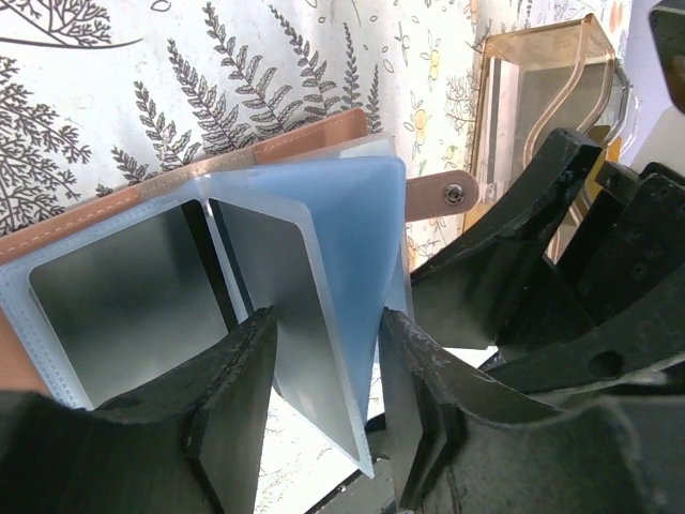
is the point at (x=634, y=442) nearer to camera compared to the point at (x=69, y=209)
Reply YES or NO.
YES
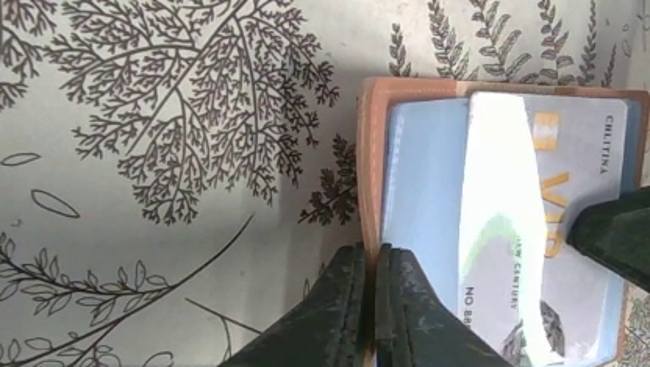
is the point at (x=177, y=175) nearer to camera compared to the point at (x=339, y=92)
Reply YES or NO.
YES
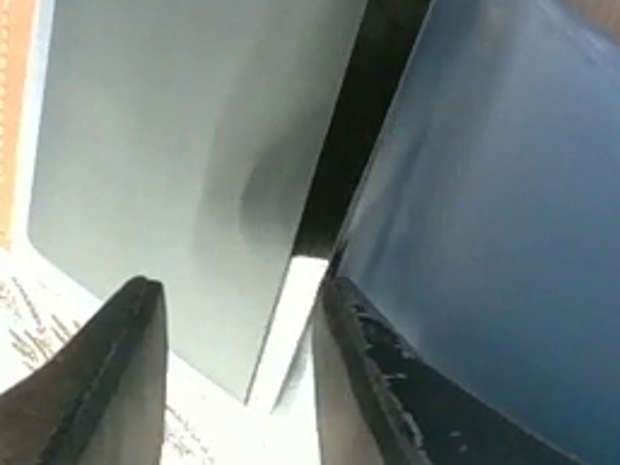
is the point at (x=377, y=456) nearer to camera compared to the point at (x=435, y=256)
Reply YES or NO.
YES
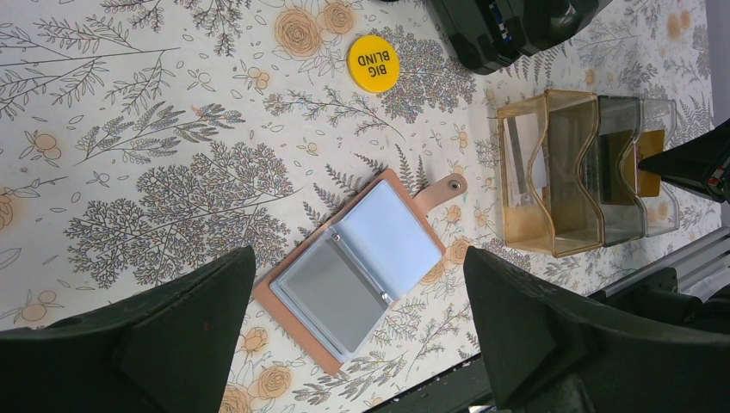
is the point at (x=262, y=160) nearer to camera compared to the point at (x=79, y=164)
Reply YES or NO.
NO
